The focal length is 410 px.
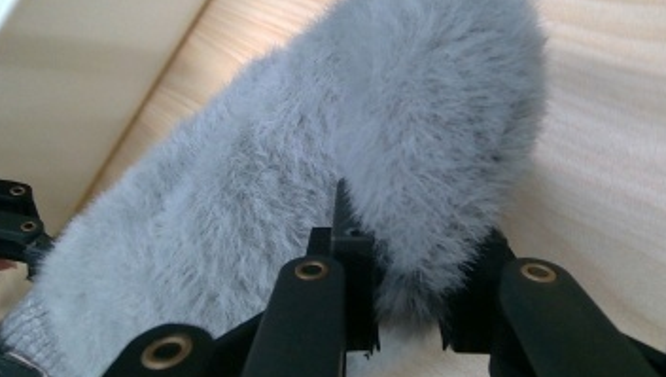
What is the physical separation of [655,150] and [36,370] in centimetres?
22.5

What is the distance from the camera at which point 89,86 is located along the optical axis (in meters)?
0.27

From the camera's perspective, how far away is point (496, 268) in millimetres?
75

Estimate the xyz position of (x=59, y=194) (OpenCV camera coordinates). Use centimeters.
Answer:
(-18.4, 0.4, 28.9)

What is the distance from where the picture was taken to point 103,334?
138 millimetres

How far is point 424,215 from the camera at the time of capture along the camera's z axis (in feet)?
0.26

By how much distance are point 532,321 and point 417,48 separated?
5.9 cm

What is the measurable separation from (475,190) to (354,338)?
37 mm

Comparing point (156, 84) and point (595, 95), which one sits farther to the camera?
point (156, 84)

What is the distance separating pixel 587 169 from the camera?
143 millimetres

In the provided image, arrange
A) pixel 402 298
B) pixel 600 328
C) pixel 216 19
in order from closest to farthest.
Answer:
1. pixel 600 328
2. pixel 402 298
3. pixel 216 19

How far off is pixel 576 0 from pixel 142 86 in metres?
0.27

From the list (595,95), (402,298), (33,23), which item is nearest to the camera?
(402,298)

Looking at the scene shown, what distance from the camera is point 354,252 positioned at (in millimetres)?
79

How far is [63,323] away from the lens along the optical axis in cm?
15.5

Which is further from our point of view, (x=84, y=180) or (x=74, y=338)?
(x=84, y=180)

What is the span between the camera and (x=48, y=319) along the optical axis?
0.16 metres

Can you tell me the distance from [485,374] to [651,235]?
0.238 feet

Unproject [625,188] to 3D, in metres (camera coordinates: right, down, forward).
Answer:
(0.101, 0.000, 0.135)

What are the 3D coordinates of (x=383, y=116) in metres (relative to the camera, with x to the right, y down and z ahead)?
(0.011, -0.016, 0.090)

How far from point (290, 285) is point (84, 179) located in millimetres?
283

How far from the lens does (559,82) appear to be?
15.7cm

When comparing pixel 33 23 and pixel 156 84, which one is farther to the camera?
pixel 156 84
